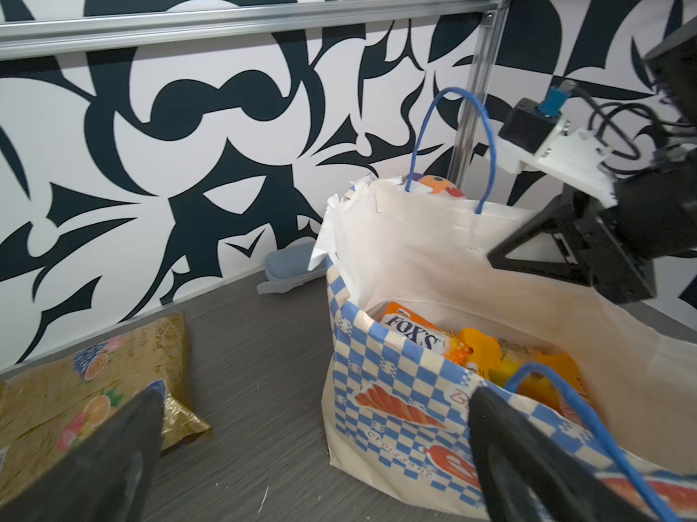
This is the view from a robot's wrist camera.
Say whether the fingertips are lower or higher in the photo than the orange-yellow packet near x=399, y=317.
Lower.
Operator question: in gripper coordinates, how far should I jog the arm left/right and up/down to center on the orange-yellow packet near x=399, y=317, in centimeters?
11.3 centimeters to the right, then 18.0 centimeters down.
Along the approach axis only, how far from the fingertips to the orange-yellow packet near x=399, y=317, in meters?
Around 0.242 meters.
